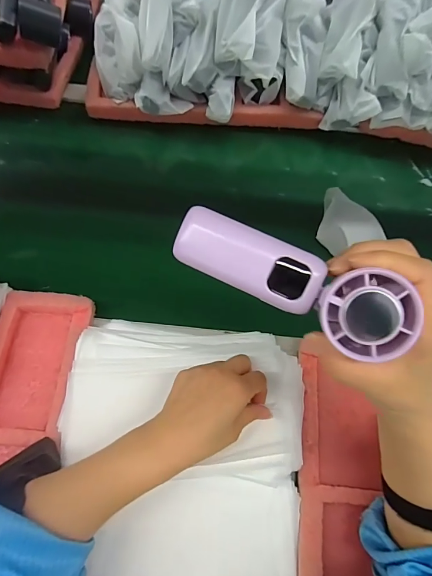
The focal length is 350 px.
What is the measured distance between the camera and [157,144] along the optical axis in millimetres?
691

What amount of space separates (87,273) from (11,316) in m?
0.132

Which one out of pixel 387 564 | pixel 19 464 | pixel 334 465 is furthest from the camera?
pixel 334 465

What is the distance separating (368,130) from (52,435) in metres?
0.657

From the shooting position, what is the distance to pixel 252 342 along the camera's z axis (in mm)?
424

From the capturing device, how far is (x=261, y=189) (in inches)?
29.97

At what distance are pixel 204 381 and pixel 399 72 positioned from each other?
1.879 ft

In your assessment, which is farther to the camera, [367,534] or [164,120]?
[164,120]

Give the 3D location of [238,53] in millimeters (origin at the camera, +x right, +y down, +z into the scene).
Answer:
(34, -355, 538)

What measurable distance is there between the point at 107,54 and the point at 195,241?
1.822 ft

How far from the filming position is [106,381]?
0.376m

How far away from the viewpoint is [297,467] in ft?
1.212

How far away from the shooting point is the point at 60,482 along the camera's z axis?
299 mm

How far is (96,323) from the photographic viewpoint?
1.506ft

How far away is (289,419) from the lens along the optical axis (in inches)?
14.96

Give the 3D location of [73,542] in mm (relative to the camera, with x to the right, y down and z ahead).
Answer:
(-116, 208, 283)

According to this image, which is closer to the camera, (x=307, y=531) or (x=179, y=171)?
(x=307, y=531)

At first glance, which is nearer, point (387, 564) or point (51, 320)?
point (387, 564)

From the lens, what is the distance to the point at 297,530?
35.3 cm

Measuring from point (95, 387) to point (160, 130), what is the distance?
1.620 feet

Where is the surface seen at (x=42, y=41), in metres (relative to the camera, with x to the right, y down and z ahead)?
(-0.271, -0.383, 0.556)

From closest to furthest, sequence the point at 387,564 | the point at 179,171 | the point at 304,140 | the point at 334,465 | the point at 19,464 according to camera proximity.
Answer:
the point at 387,564 → the point at 19,464 → the point at 334,465 → the point at 304,140 → the point at 179,171

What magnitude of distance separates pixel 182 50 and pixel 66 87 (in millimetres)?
233
